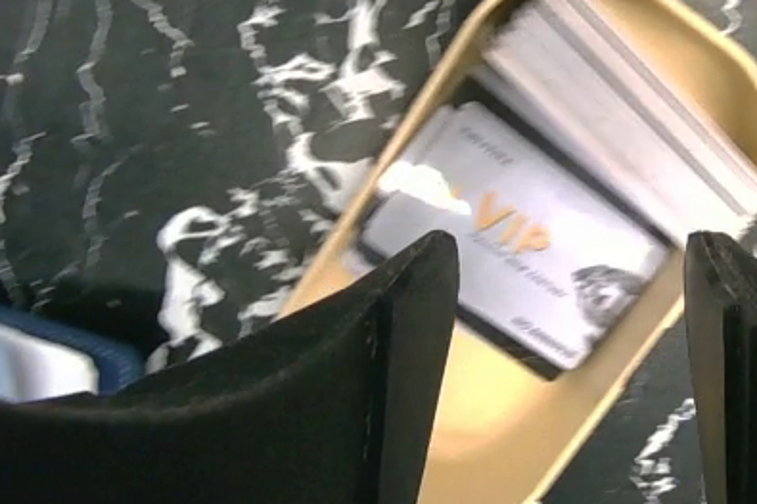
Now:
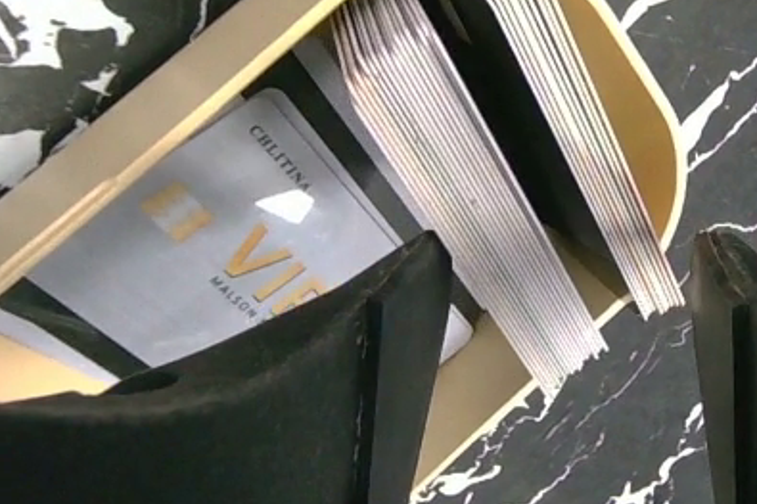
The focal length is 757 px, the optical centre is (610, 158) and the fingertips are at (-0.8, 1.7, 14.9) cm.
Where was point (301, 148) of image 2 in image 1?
[501, 136]
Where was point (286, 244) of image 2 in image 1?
[510, 202]
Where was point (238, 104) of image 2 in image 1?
[451, 115]
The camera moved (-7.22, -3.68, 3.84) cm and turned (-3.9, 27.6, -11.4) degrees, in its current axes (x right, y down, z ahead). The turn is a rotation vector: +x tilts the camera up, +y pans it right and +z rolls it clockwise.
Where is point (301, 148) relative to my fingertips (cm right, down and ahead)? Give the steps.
Match in image 1: (501, 136)
Lens distortion: small
With the camera's turn undone = (501, 136) rotated by (3.9, -27.6, 11.4) degrees = (80, 5)
Disparity in x = 80 − 301 = -221 px
Pixels from centre = 80 − 610 = -530 px
Depth = (focal length × move right − pixels from centre × move ahead) / disparity = (757 × (-7.22) − (-530) × 3.84) / (-221) = (-5465.54 − (-2035.2)) / (-221) = -3430.34 / (-221) = 15.5 cm
Right of the camera = (x − centre x) × depth / focal length = (301 − 610) × 15.5 / 757 = -6.3 cm
Down from the camera = (y − centre y) × depth / focal length = (148 − 158) × 15.5 / 757 = -0.2 cm
From the fingertips = (right, down, depth) − fingertips = (-6.3, -0.2, 15.5) − (-0.8, 1.7, 14.9) = (-5.5, -1.9, 0.6) cm
Is that point where the fingertips would close? no
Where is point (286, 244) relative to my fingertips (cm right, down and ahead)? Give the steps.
Match in image 1: (510, 202)
Lens distortion: small
With the camera's turn undone = (510, 202) rotated by (3.9, -27.6, 11.4) degrees = (77, 86)
Disparity in x = 77 − 286 = -209 px
Pixels from centre = 77 − 610 = -533 px
Depth = (focal length × move right − pixels from centre × move ahead) / disparity = (757 × (-7.22) − (-533) × 3.84) / (-209) = (-5465.54 − (-2046.72)) / (-209) = -3418.82 / (-209) = 16.4 cm
Right of the camera = (x − centre x) × depth / focal length = (286 − 610) × 16.4 / 757 = -7.0 cm
Down from the camera = (y − centre y) × depth / focal length = (244 − 158) × 16.4 / 757 = 1.9 cm
From the fingertips = (right, down, depth) − fingertips = (-7.0, 1.9, 16.4) − (-0.8, 1.7, 14.9) = (-6.2, 0.2, 1.5) cm
Is that point where the fingertips would close? no
